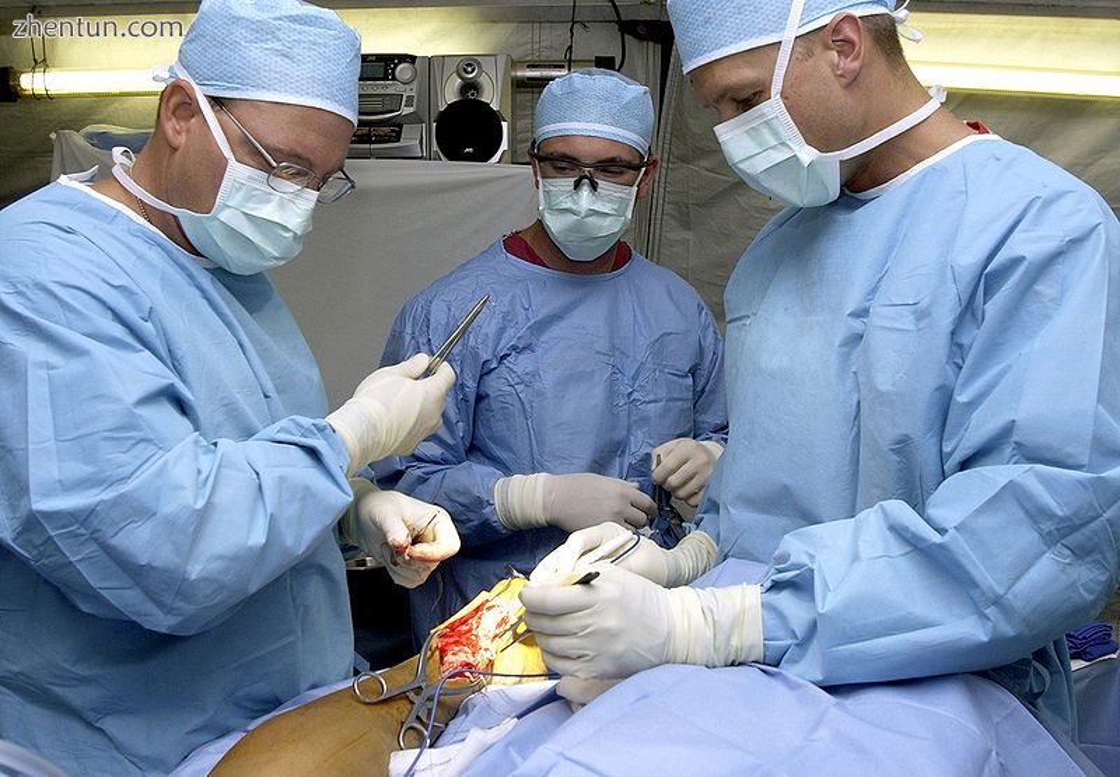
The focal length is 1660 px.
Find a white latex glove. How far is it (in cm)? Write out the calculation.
Location: (641, 625)
Edges: (527, 622), (759, 625)
Size in the image = √((759 − 527)² + (625 − 622)²) = 232 px
Physical size ≈ 18.9 cm
Distance = focal length × physical size / size in the image = 1660 × 18.9 / 232 = 135.2 cm
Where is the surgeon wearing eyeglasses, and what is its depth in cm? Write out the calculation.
Location: (564, 359)
Edges: (417, 640), (627, 81)
Size in the image = √((627 − 417)² + (640 − 81)²) = 597 px
Physical size ≈ 77.4 cm
Distance = focal length × physical size / size in the image = 1660 × 77.4 / 597 = 215.2 cm
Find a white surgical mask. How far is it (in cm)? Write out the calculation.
Location: (234, 212)
Edges: (119, 147), (298, 248)
Size in the image = √((298 − 119)² + (248 − 147)²) = 206 px
Physical size ≈ 19.8 cm
Distance = focal length × physical size / size in the image = 1660 × 19.8 / 206 = 159.6 cm
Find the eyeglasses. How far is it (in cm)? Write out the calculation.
Location: (296, 172)
Edges: (210, 98), (342, 198)
Size in the image = √((342 − 210)² + (198 − 98)²) = 166 px
Physical size ≈ 16.2 cm
Distance = focal length × physical size / size in the image = 1660 × 16.2 / 166 = 162.0 cm
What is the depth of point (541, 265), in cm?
223.4
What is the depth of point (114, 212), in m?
1.55
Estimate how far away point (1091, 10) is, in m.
2.88
